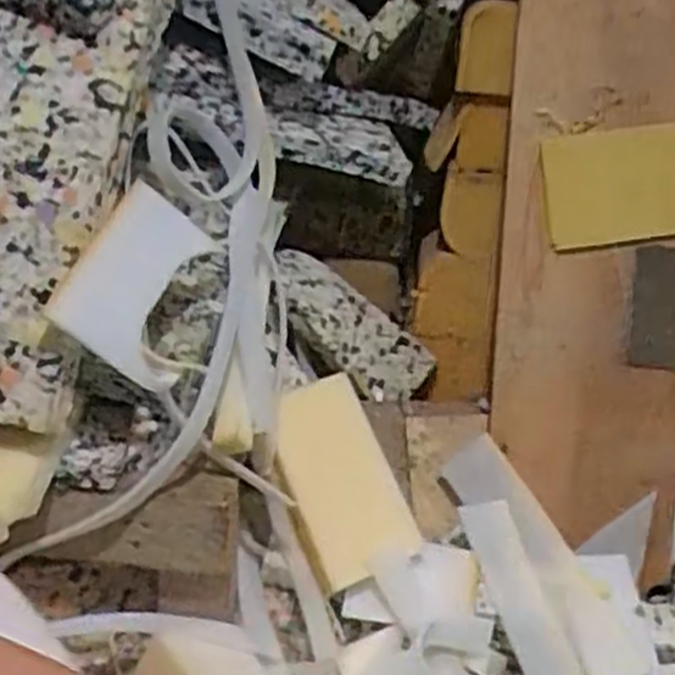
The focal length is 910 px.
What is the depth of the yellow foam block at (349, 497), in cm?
107.0
